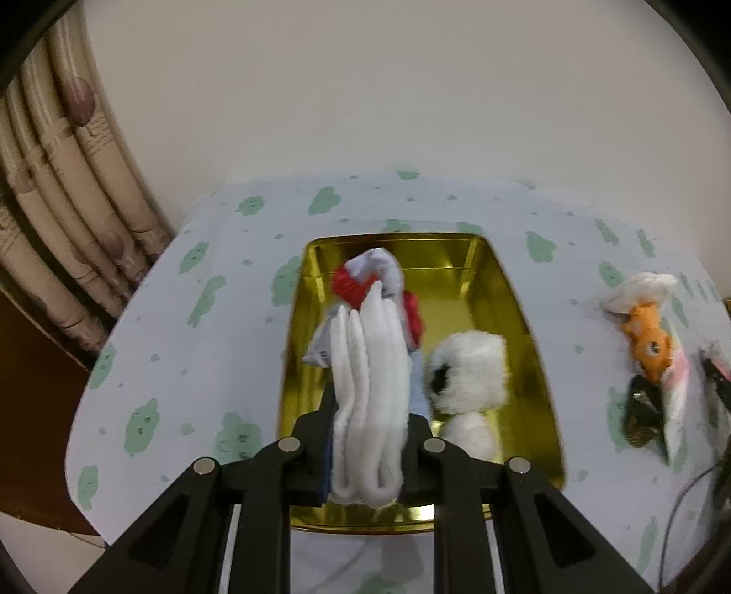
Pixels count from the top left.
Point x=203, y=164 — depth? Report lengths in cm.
44.9
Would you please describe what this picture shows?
A black gripper holds a folded white cloth over a shiny gold tray containing fluffy white items and red and grey fabric, on a pale table with green patches and a few other objects to the right.
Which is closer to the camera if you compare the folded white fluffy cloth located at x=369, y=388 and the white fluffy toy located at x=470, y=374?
folded white fluffy cloth
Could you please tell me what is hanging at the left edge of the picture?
A beige patterned curtain
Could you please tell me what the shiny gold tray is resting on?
A pale table with green patches
